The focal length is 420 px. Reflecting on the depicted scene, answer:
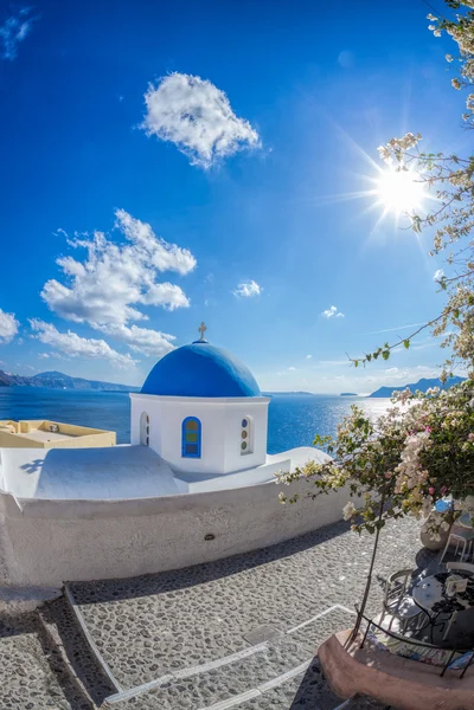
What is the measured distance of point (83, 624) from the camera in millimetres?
4117

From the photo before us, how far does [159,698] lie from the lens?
325 centimetres

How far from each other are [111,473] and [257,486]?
398cm

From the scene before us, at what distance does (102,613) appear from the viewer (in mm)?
4355

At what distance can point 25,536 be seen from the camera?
15.3 feet

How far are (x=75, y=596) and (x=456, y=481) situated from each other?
413 cm

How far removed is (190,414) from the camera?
10188 mm

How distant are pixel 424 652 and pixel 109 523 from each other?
352 centimetres

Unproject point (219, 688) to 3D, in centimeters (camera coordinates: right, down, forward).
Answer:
(-14, 270, 338)

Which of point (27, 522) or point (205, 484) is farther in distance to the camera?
point (205, 484)

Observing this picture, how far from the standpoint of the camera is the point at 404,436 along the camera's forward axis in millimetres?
3605

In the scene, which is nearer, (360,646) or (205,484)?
(360,646)

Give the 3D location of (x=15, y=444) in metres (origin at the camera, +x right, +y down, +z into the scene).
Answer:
(-10.05, 4.07, 19.00)

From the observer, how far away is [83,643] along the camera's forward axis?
3941 millimetres

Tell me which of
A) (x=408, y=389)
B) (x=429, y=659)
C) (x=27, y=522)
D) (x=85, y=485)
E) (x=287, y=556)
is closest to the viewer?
(x=429, y=659)

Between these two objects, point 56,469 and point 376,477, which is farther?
point 56,469

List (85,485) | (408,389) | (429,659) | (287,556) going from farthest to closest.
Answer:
(85,485)
(287,556)
(408,389)
(429,659)

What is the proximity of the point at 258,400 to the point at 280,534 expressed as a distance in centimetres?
475

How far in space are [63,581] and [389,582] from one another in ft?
11.7

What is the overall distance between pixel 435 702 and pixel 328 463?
6.07 ft

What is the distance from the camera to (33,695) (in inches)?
129

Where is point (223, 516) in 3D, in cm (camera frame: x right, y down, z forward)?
(-19, 225, 582)

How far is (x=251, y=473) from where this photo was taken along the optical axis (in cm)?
1044
